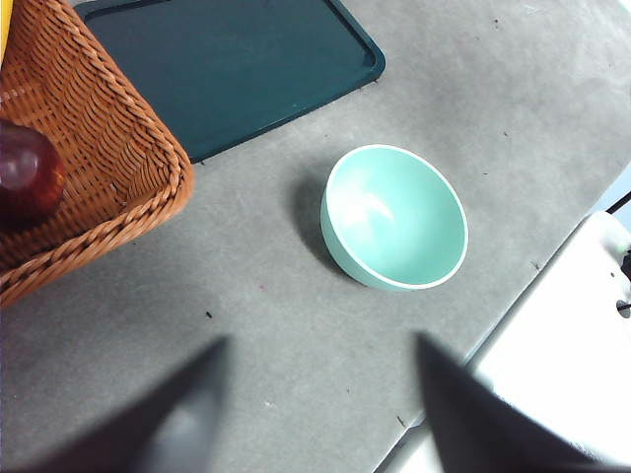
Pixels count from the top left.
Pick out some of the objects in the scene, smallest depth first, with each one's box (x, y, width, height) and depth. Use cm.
dark red apple: [0, 119, 65, 111]; 24.1 cm
brown wicker basket: [0, 0, 193, 306]; 30.1 cm
dark green tray: [76, 0, 310, 163]; 39.3 cm
mint green bowl: [320, 145, 148, 146]; 40.3 cm

